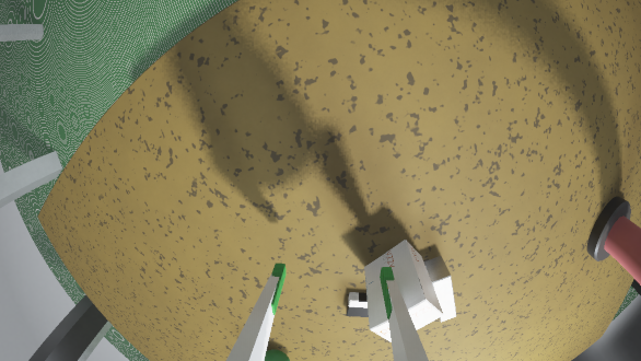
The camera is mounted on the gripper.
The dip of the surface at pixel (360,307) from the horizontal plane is 0°.
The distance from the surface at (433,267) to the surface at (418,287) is 0.055 meters.
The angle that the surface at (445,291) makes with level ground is 0°.
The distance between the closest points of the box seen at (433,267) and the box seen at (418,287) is 0.007 meters.
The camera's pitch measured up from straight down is 22°.
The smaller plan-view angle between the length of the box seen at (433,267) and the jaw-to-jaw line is 66°.
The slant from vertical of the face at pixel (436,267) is 0°.
